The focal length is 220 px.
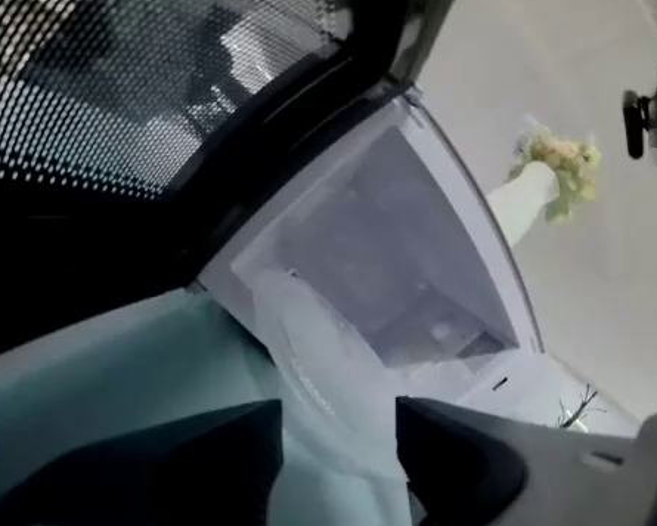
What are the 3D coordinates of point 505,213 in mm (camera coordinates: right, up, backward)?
(269, 84, -287)

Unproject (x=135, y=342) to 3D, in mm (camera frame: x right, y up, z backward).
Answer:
(-114, -42, -103)

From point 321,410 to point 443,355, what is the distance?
0.201 meters

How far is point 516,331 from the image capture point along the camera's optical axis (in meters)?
0.197

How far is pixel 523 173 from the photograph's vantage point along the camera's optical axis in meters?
0.301

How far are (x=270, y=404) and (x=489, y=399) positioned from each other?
0.283 metres

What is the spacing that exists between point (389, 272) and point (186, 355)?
0.396 metres

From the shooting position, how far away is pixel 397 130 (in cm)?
16.5

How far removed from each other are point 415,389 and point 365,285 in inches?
9.25

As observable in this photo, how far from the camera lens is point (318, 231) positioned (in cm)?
43.4

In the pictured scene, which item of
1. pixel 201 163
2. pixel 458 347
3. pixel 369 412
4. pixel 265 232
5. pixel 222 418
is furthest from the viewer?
pixel 458 347

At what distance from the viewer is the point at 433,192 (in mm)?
189

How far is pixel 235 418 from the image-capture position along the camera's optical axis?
5.9 centimetres

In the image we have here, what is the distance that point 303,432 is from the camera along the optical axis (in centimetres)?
15.6

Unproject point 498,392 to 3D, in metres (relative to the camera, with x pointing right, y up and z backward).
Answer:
(0.215, -0.158, -0.207)

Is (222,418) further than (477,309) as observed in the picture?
No

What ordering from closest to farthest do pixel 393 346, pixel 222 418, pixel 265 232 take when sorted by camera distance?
pixel 222 418 < pixel 265 232 < pixel 393 346

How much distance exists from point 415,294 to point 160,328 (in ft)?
1.484

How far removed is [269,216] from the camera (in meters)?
0.171

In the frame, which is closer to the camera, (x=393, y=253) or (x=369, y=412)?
(x=369, y=412)

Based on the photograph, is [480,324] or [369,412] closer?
[369,412]

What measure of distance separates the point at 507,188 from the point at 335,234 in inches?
12.32

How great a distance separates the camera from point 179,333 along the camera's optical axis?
136 millimetres
